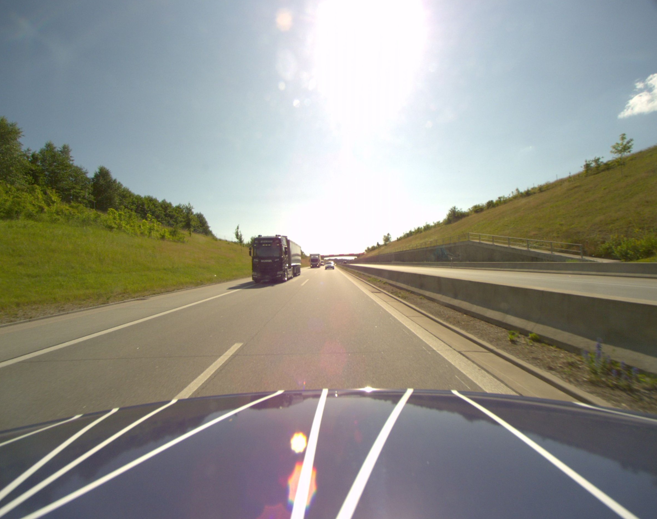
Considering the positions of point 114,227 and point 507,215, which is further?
point 507,215

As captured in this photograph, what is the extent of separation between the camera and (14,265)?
11733mm

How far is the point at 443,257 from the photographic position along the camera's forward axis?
135 ft

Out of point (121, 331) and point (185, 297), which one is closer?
point (121, 331)

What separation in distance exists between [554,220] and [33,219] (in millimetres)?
48516

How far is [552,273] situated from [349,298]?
17602 mm

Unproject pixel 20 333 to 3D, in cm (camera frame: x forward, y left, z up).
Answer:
(682, 856, -206)

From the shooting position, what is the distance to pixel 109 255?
17.4m

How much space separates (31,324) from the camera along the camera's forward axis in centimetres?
788

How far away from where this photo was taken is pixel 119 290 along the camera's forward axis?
13211 mm

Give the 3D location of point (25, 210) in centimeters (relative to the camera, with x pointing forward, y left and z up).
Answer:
(1716, 2098, 339)

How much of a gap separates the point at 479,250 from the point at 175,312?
1303 inches

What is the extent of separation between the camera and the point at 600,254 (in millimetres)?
19643

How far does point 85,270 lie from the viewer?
13970mm

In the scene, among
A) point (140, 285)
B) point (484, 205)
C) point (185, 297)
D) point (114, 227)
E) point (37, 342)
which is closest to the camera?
point (37, 342)

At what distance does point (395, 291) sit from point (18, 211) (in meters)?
24.6

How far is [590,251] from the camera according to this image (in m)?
20.4

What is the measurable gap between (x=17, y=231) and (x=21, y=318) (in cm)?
1160

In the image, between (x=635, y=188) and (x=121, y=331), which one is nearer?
(x=121, y=331)

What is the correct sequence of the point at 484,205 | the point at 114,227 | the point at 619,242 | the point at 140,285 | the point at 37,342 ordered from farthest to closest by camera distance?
1. the point at 484,205
2. the point at 114,227
3. the point at 619,242
4. the point at 140,285
5. the point at 37,342

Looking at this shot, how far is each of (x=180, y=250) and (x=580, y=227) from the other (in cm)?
4110

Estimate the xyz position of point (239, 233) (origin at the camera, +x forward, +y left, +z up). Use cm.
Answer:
(6755, 2417, 681)

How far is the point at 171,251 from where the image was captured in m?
26.7
